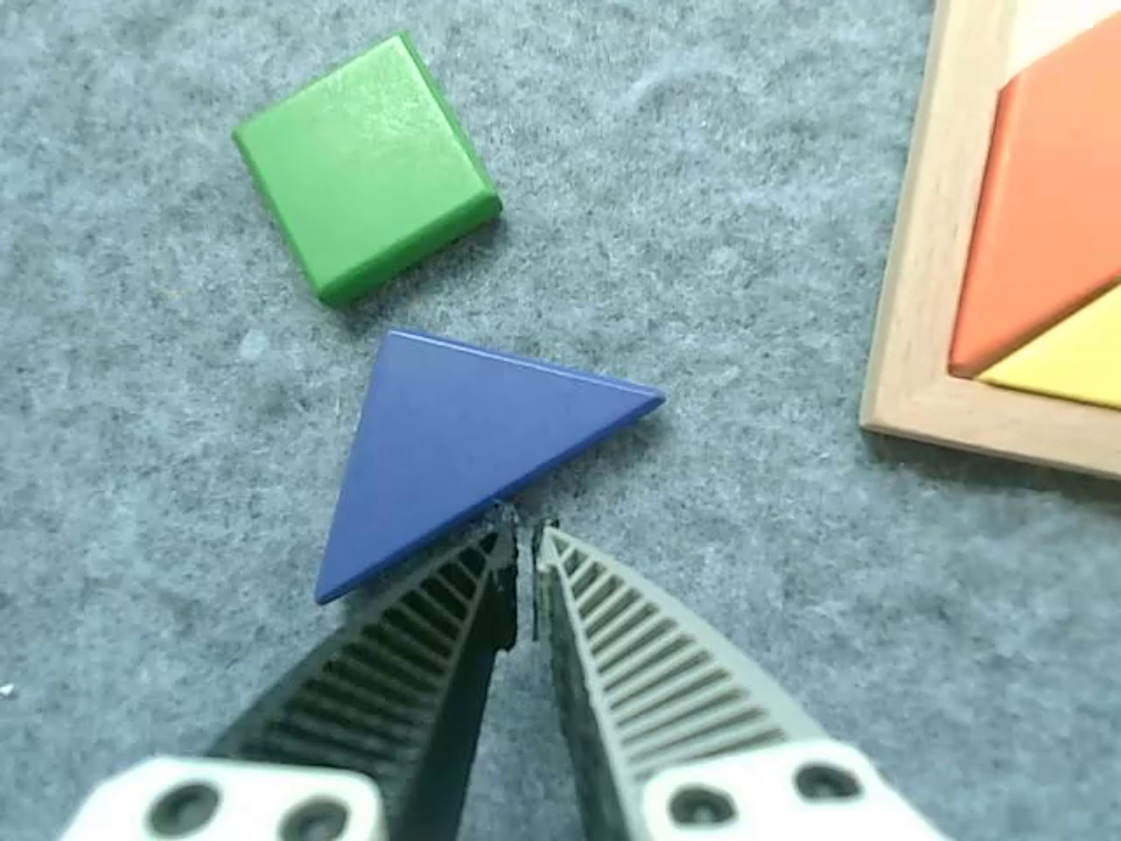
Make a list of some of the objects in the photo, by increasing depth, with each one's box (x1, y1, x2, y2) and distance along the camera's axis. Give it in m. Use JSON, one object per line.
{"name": "yellow puzzle piece", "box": [977, 286, 1121, 410], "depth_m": 0.120}
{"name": "wooden puzzle tray", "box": [862, 0, 1121, 478], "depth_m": 0.122}
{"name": "orange puzzle piece", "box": [949, 14, 1121, 377], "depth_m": 0.122}
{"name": "blue triangle block", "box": [315, 331, 664, 604], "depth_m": 0.128}
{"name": "green square block", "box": [233, 33, 501, 305], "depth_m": 0.134}

